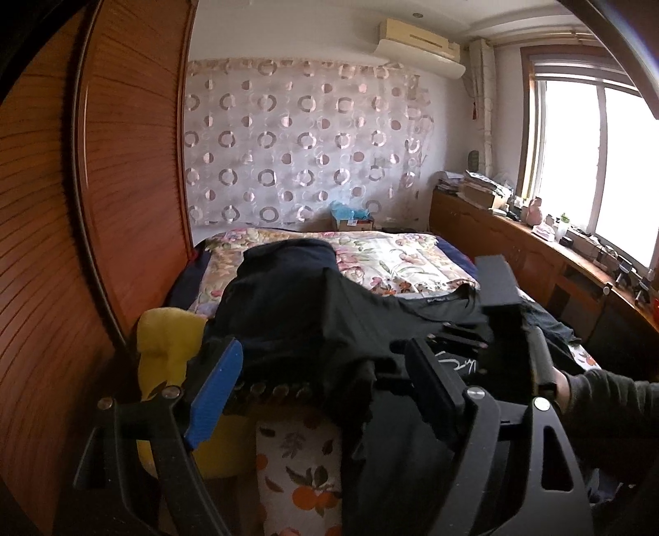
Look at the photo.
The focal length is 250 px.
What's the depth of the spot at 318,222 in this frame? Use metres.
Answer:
2.079 m.
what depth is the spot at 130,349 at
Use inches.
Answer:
20.2 in.
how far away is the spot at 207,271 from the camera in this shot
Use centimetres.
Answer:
95.2 cm.
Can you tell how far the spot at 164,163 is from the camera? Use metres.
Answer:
0.742 m.
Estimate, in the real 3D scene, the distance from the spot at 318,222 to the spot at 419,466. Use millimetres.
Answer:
2000 mm.
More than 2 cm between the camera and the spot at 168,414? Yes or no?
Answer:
Yes.
